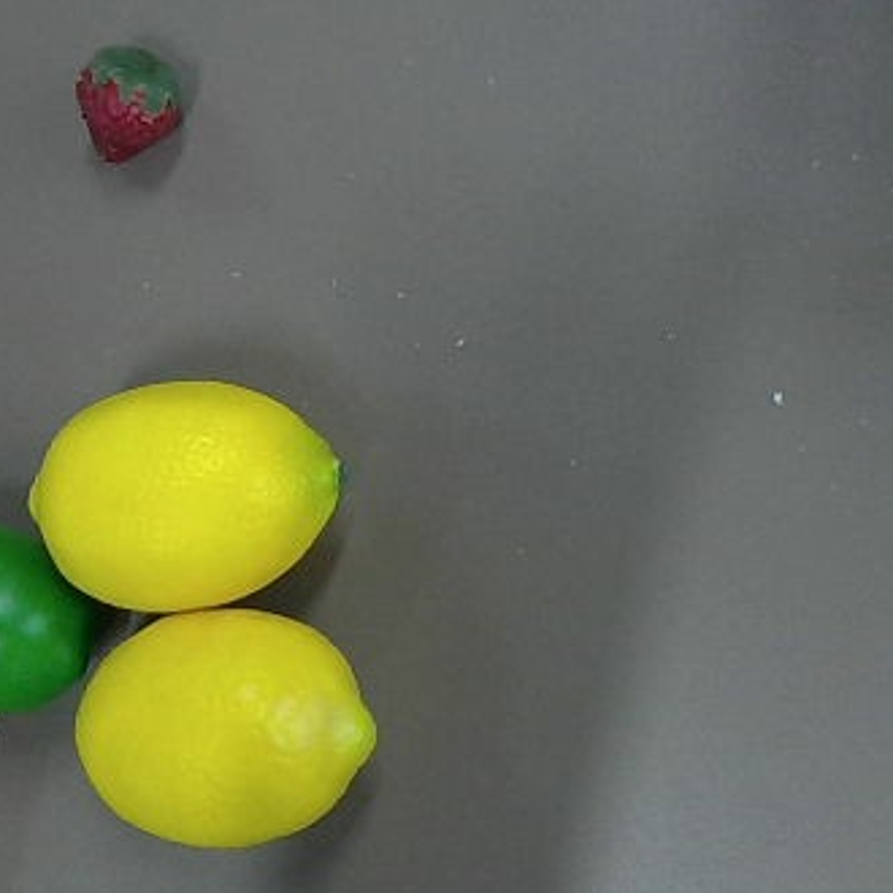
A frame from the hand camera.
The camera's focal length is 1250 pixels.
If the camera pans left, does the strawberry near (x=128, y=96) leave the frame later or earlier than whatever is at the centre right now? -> later
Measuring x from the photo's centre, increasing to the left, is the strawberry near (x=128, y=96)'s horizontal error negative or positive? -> positive
